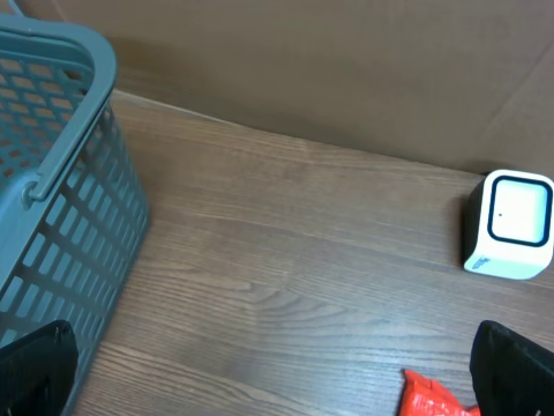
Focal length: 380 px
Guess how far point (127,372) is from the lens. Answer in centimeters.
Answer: 46.5 cm
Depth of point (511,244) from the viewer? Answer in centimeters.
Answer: 46.8 cm
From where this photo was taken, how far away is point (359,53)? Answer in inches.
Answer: 18.3 in
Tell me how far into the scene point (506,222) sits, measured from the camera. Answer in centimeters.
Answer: 47.3 cm
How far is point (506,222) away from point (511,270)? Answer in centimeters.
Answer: 6.9 cm
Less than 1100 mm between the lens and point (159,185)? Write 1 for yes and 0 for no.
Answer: 1
